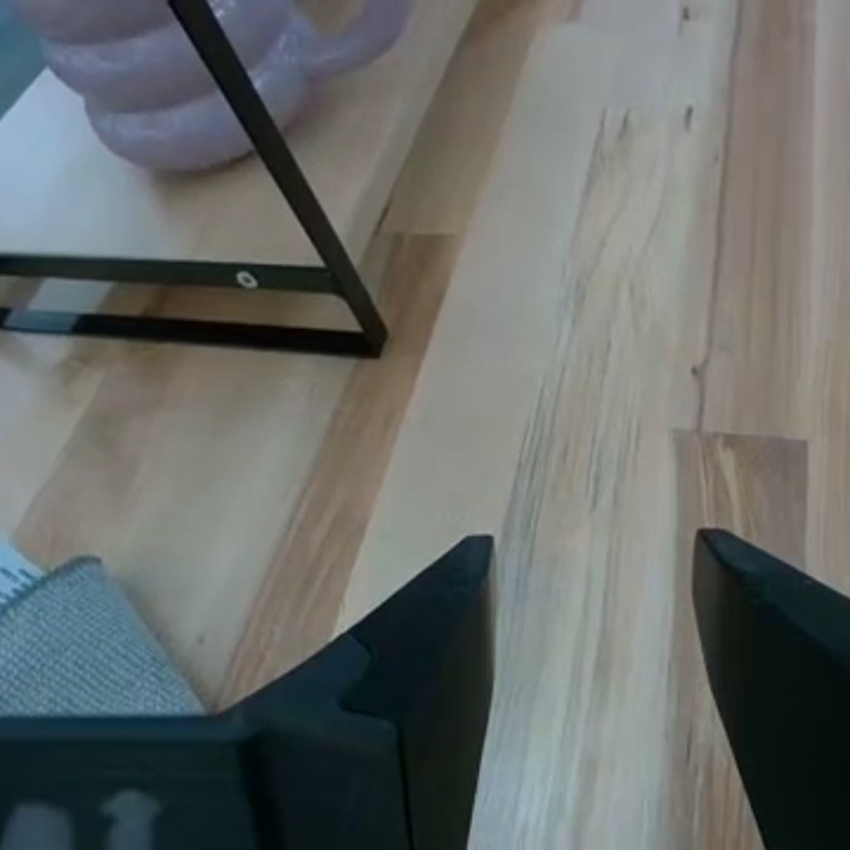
[INFO] jaw tip to the lilac mug distance (centimetres): 23
[INFO] forward fingertip travel left to the shelf board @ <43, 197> (centimetres): 21
[INFO] fingertip move to the handle (centimetres; positive means right and down and forward): [-7, -9, 20]
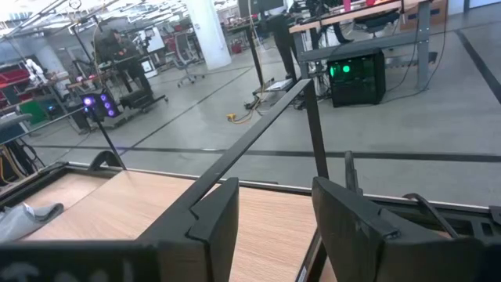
[INFO] jaw tip to the thin dark bar @ <310, 96> distance (centimetres): 14
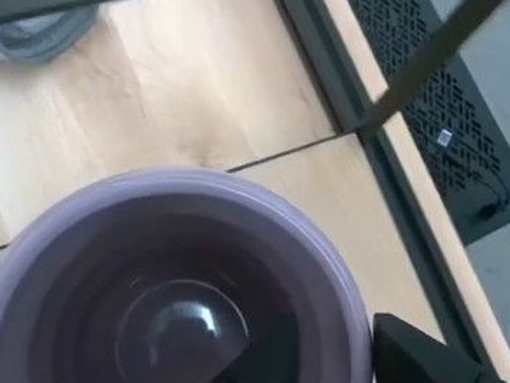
[INFO] jaw tip to the grey wedge-shaped cloth @ <27, 40> distance (centimetres): 22
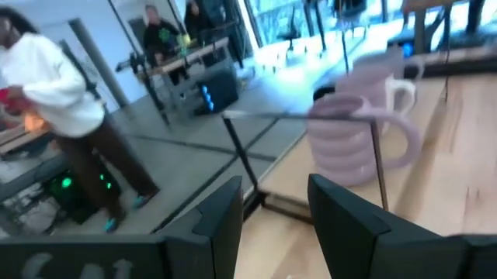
[INFO] jaw tip to the thin dark bar @ <373, 125> distance (centimetres): 15
